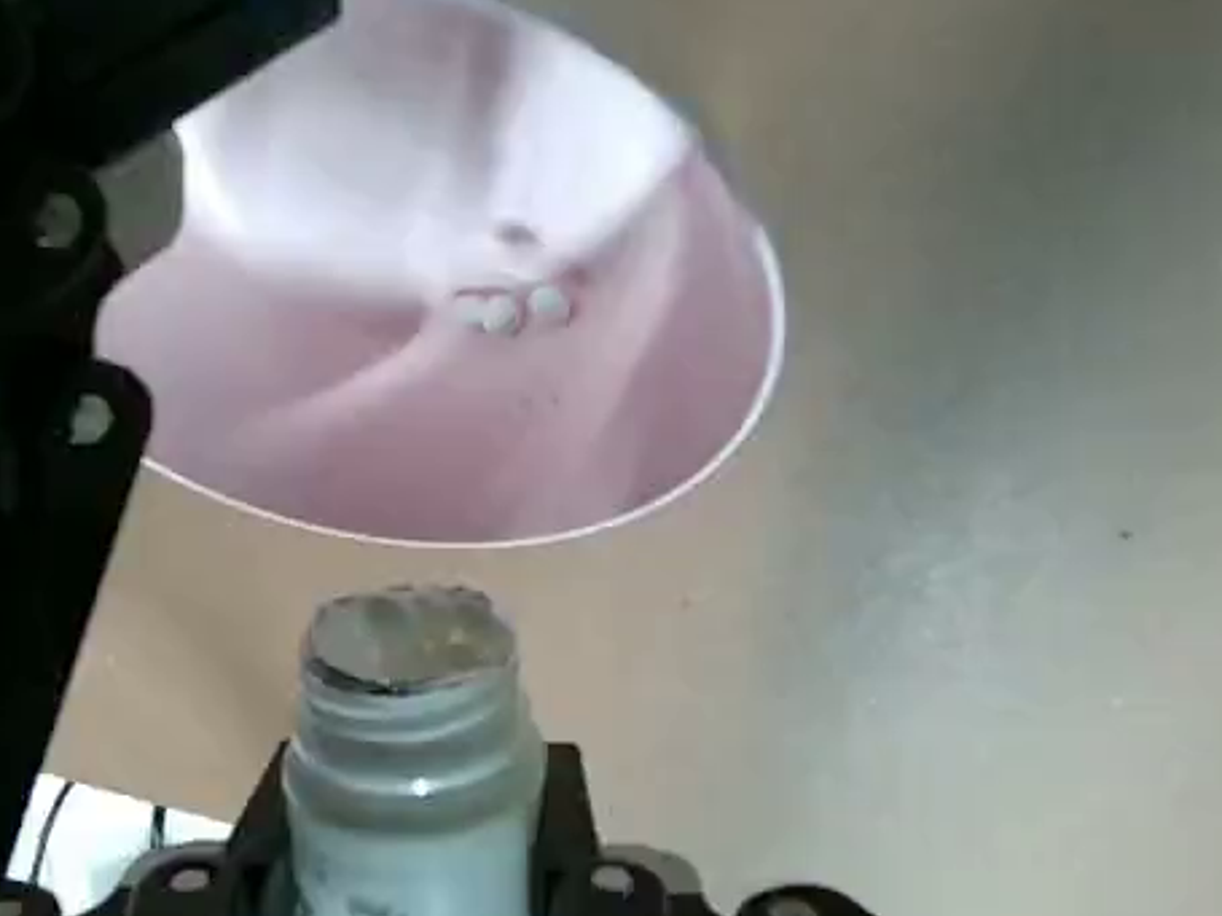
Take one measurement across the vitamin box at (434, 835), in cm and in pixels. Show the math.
True size ~ 2.8 cm
Endpoints: (291, 835), (535, 835)
Size in the image = 535 - 291 = 244 px
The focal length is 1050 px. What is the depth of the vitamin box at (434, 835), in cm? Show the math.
Distance = focal length * true size / size in the image = 1050 * 2.8 / 244 = 12.0 cm
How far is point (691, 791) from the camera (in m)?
0.441
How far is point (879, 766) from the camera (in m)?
0.406
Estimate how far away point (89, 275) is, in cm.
10.2
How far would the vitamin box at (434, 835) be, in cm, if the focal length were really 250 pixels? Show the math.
Distance = focal length * true size / size in the image = 250 * 2.8 / 244 = 2.9 cm
